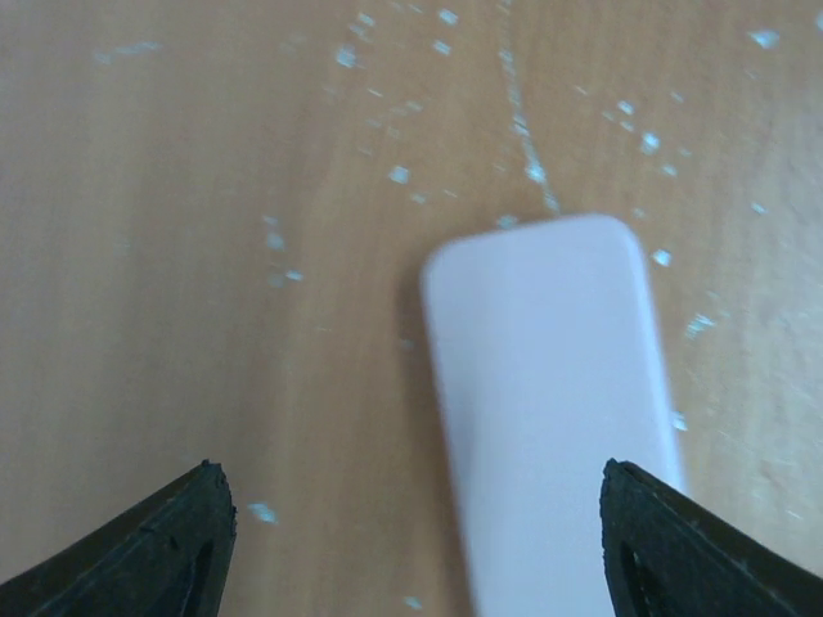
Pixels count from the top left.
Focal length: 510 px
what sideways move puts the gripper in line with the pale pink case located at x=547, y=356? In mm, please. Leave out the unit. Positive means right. 41
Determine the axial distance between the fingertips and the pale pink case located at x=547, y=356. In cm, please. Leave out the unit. 6.4
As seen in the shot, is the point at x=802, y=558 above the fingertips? no
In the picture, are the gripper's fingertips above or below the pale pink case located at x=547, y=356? below
